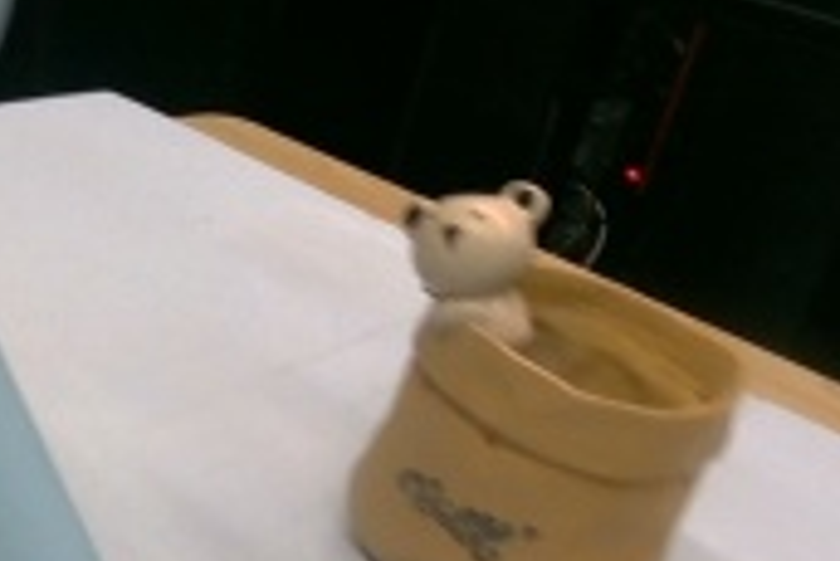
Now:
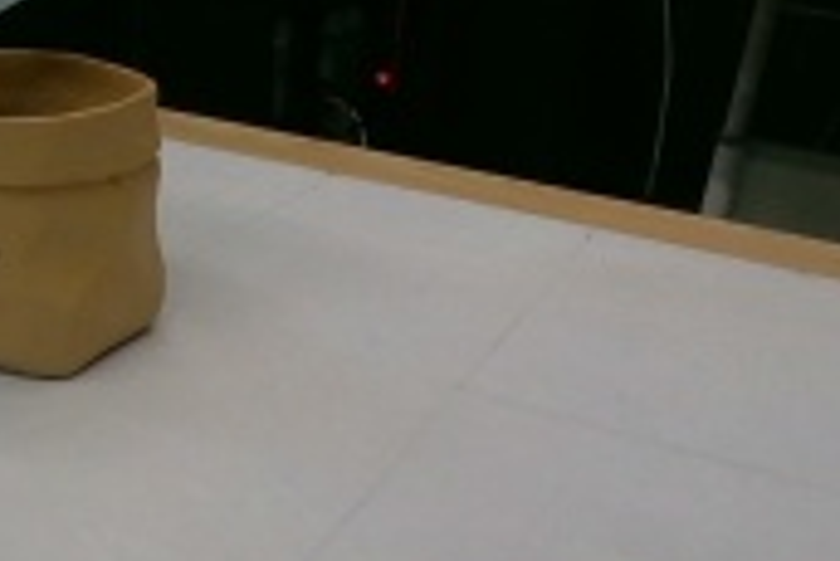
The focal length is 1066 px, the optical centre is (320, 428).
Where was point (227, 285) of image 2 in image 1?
[691, 550]
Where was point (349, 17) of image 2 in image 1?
[615, 108]
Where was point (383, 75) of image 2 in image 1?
[634, 171]
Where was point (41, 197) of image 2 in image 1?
[611, 487]
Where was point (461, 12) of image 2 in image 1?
[738, 129]
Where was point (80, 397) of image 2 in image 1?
out of view
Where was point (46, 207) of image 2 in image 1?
[611, 497]
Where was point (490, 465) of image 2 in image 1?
out of view
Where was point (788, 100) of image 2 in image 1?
out of view
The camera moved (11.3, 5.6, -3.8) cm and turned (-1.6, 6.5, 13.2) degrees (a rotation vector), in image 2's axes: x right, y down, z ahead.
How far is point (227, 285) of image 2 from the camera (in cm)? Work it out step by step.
Same point in image 1: (691, 550)
Lens distortion: small
Without the rotation = (691, 550) rotated by (1.6, -6.5, -13.2) degrees = (574, 445)
Parallax in x = 574 − 227 = 347 px
Pixels from centre = 574 − 320 = 254 px
Depth = (focal length × move right − pixels from centre × move ahead) ÷ parallax = (1066 × 11.3 − 254 × (-3.8)) ÷ 347 = (12045.8 − (-965.2)) ÷ 347 = 13011 ÷ 347 = 37.5 cm
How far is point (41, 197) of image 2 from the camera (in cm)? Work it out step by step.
Same point in image 1: (611, 487)
Lens distortion: small
Without the rotation = (611, 487) rotated by (1.6, -6.5, -13.2) degrees = (488, 404)
Parallax in x = 488 − 41 = 447 px
Pixels from centre = 488 − 320 = 168 px
Depth = (focal length × move right − pixels from centre × move ahead) ÷ parallax = (1066 × 11.3 − 168 × (-3.8)) ÷ 447 = (12045.8 − (-638.4)) ÷ 447 = 12684.2 ÷ 447 = 28.4 cm
